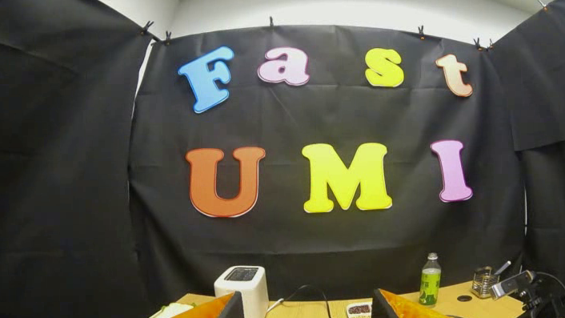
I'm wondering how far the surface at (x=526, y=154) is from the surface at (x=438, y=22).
1149 millimeters
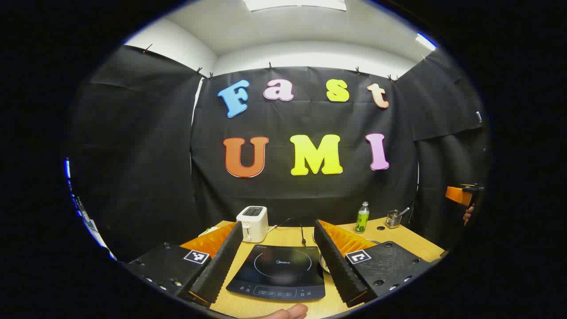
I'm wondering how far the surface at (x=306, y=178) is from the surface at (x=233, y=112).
804 millimeters
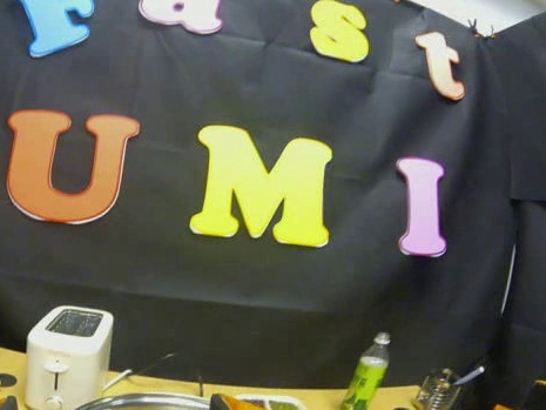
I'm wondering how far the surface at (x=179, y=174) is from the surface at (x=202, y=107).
216 millimeters
